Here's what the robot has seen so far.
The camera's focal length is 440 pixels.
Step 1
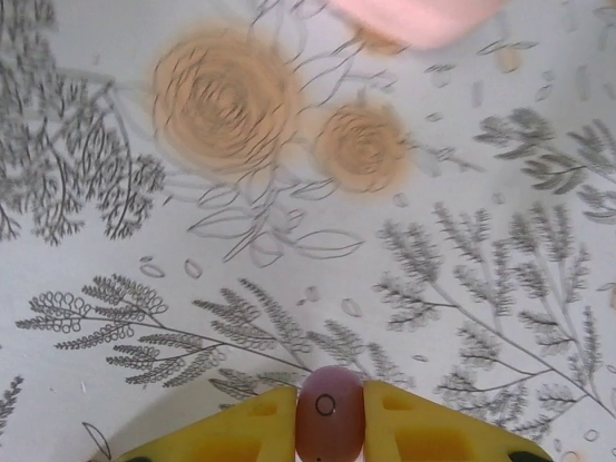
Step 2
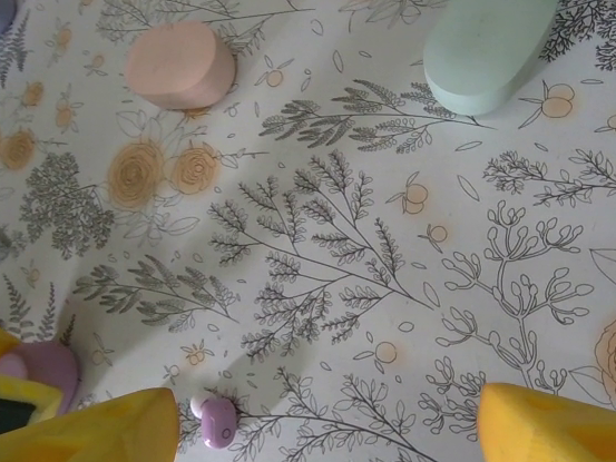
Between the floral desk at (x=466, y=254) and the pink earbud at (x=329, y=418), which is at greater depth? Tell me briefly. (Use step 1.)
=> Farther: the floral desk
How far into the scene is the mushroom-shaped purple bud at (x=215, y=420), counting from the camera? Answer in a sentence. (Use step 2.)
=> I'd estimate 19.1 centimeters.
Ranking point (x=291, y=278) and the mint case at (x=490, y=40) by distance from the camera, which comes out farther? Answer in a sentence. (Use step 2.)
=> Point (x=291, y=278) is deeper.
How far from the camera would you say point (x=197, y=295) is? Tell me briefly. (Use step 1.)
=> Roughly 11.9 centimeters.
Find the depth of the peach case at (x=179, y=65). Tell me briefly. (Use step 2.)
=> Somewhere near 22.2 centimeters.
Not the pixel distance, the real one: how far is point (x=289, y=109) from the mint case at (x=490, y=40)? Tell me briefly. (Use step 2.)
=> ~10.0 centimeters
